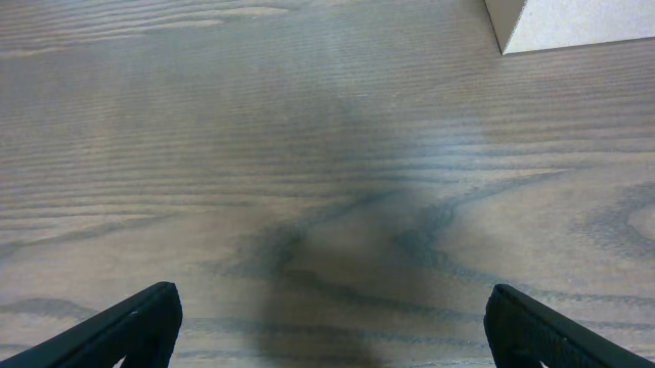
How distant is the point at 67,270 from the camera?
220 millimetres

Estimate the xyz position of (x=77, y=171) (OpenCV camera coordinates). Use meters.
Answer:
(-0.194, -0.010, 0.252)

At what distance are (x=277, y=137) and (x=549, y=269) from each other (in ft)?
0.62

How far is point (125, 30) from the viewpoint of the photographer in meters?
0.31

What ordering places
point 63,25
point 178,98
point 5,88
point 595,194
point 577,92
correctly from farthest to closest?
1. point 63,25
2. point 5,88
3. point 178,98
4. point 577,92
5. point 595,194

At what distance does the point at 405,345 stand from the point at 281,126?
0.16m

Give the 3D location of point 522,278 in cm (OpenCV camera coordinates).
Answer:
(10.6, 5.2, 18.3)

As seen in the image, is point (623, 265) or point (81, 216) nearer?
point (623, 265)

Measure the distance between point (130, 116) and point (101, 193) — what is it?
6.8 cm

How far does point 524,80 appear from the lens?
23.3 cm

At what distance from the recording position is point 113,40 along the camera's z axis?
0.31 m

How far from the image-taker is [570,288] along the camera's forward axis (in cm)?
17.8

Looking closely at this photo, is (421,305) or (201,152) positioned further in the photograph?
(201,152)

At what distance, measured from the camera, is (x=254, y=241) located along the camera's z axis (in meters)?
0.21

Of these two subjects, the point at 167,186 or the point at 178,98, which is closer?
the point at 167,186

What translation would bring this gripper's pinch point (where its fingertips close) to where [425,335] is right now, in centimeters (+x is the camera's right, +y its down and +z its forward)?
(5.2, 4.8, 8.3)

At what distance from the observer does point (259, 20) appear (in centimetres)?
29.2

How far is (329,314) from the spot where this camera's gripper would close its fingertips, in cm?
10.2

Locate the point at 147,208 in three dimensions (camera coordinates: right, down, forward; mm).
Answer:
(-128, 17, 231)

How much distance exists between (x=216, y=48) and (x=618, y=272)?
0.32 metres

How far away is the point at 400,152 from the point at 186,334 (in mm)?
174

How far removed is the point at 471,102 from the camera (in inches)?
9.11

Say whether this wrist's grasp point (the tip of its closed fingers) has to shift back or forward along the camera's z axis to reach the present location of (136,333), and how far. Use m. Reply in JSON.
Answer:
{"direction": "back", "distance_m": 0.018}

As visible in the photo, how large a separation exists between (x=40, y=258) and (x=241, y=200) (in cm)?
14.6

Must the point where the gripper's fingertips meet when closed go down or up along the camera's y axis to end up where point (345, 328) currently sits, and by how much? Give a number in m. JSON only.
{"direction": "down", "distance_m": 0.047}

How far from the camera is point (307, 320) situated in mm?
189

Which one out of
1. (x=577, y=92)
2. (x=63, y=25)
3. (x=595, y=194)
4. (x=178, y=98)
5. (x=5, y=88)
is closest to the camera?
(x=595, y=194)
